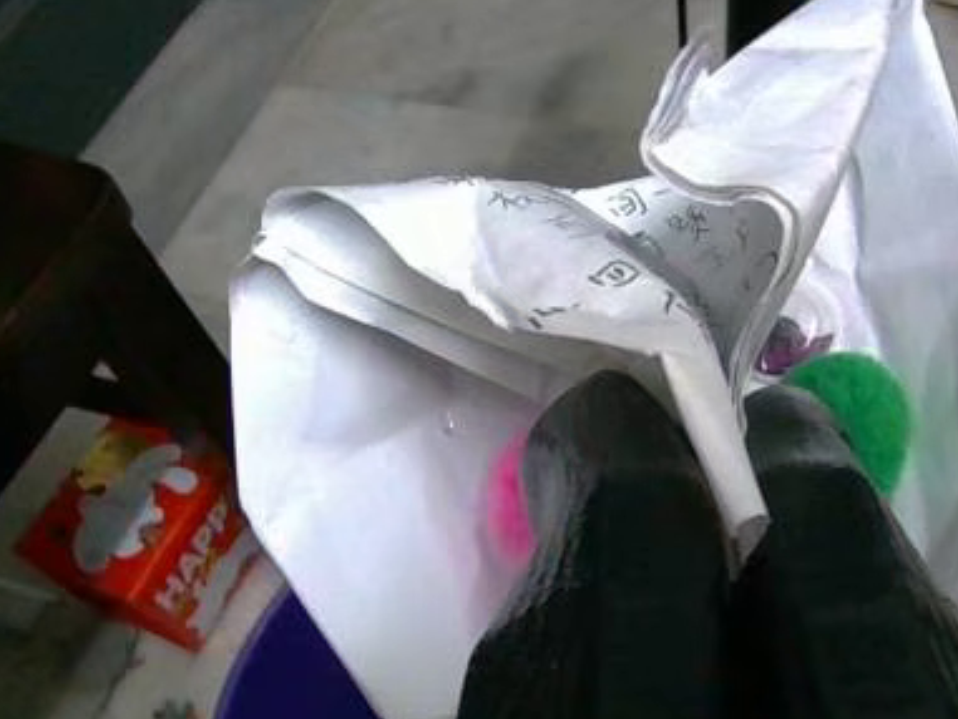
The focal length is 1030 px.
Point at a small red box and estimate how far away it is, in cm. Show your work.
Location: (142, 531)
Endpoints: (71, 473), (236, 583)
Size in the image = √((236 − 71)² + (583 − 473)²) = 198 px
Real size ≈ 14.5 cm
Distance from the camera = focal length × real size / size in the image = 1030 × 14.5 / 198 = 75.4 cm
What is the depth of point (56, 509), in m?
0.743
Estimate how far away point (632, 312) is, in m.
0.095
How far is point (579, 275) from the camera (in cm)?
10.1
